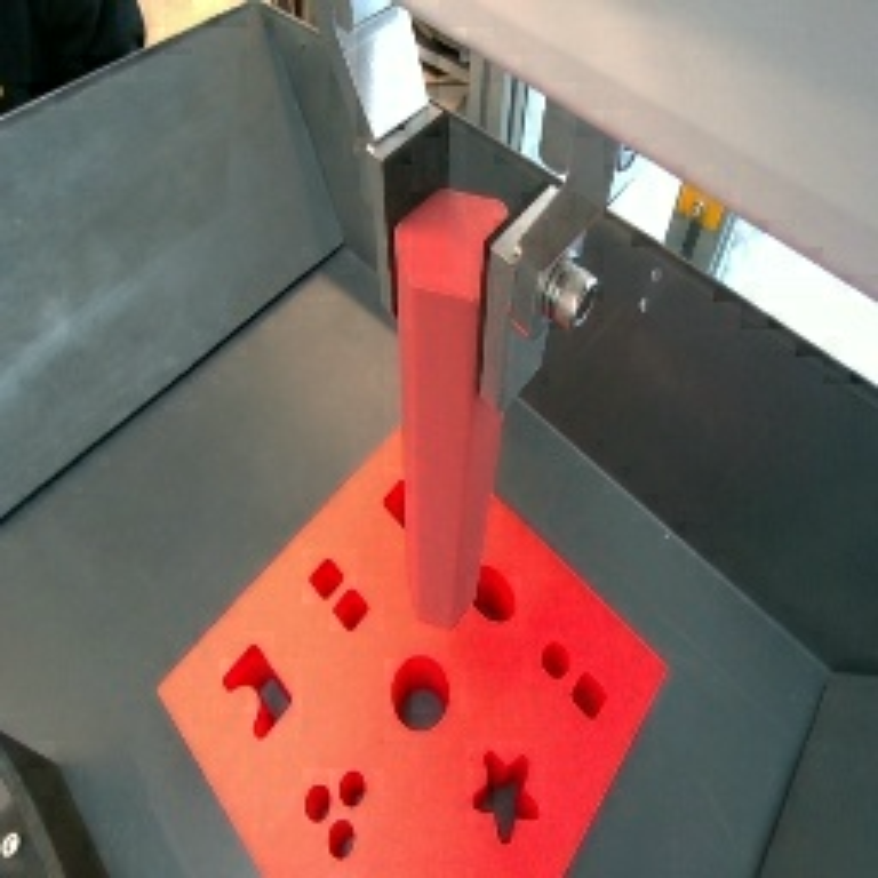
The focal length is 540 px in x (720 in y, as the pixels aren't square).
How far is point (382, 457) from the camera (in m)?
0.411
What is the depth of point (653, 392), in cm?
38.8
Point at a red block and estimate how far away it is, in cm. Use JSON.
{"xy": [454, 437], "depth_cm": 15.2}
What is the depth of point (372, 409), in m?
0.497
